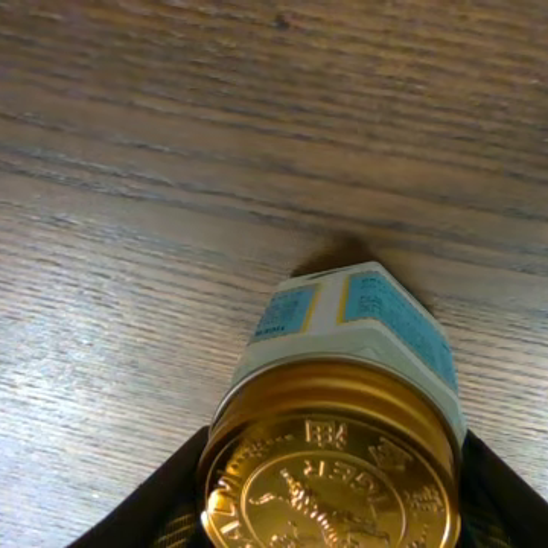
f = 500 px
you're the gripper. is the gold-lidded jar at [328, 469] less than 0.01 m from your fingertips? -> no
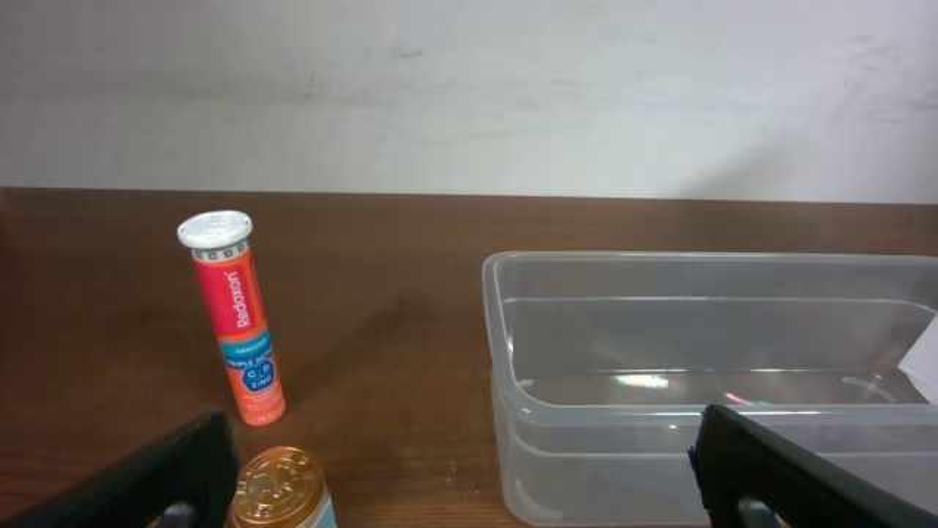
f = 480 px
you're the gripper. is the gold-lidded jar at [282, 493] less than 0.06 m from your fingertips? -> no
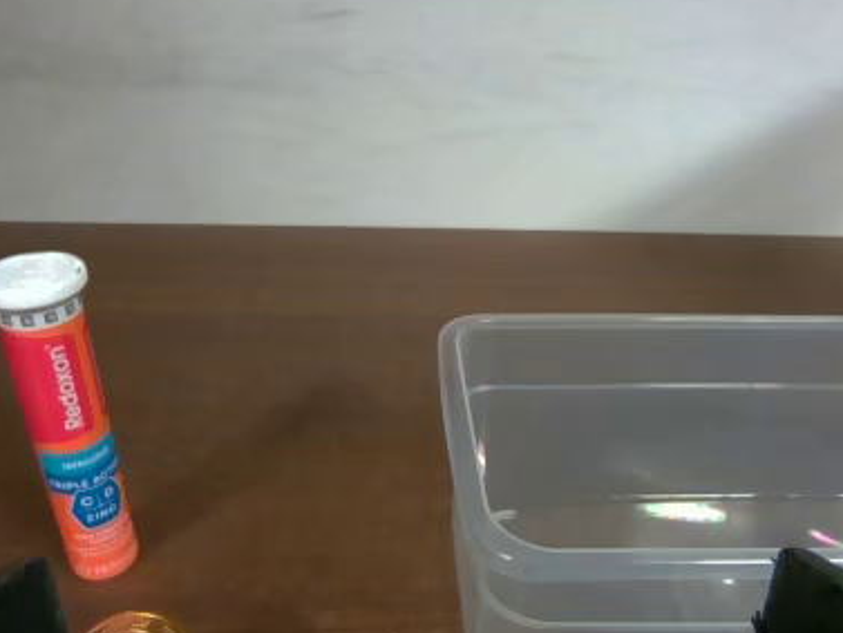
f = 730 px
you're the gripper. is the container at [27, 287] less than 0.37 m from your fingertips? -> yes
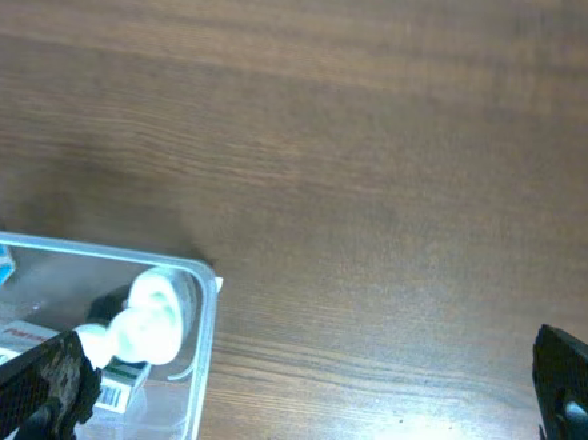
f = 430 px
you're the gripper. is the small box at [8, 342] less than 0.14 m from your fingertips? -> no
